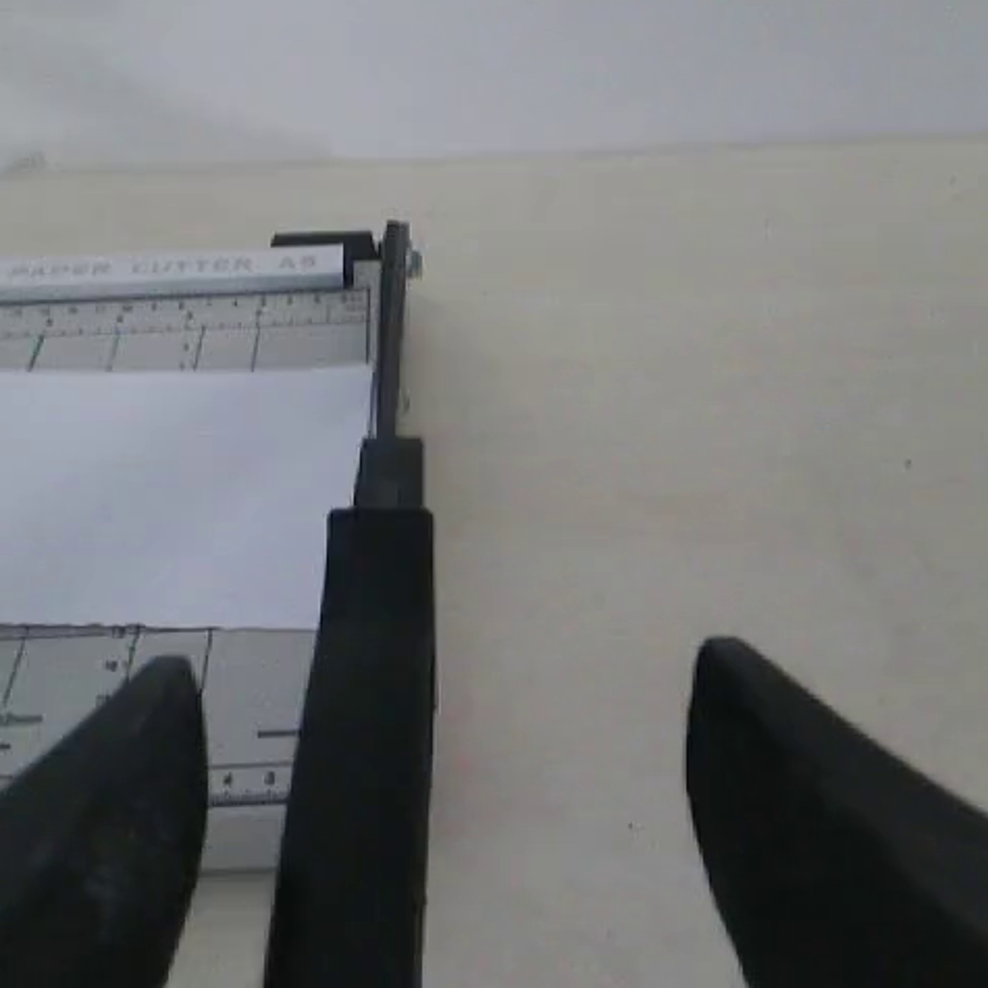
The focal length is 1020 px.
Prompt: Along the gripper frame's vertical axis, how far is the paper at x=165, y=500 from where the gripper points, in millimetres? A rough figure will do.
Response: Down 53 millimeters.

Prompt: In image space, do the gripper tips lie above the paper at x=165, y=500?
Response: No.

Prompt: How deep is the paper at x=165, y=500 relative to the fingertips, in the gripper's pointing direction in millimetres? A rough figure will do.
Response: 191 millimeters.

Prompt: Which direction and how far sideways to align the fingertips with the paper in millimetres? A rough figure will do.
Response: Left 85 millimeters.

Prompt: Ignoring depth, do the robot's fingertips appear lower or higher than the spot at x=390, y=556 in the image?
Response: Lower.

